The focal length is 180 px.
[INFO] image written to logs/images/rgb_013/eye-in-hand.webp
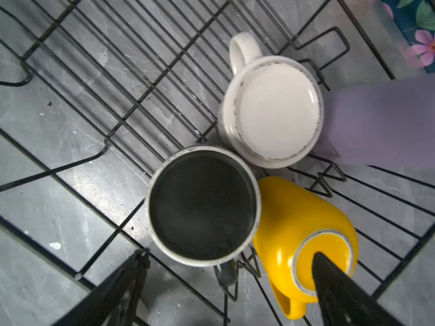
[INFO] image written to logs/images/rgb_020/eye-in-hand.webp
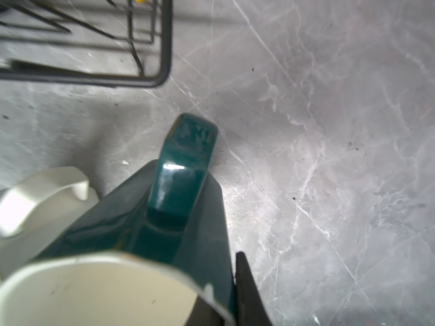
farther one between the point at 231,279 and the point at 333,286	The point at 333,286
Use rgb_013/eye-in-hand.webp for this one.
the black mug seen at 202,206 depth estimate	12.8 cm
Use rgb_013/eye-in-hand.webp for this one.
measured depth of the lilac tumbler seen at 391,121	13.4 cm
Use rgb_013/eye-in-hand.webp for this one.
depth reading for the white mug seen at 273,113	13.6 cm
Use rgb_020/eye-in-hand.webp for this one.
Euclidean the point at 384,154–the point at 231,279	23.7 cm
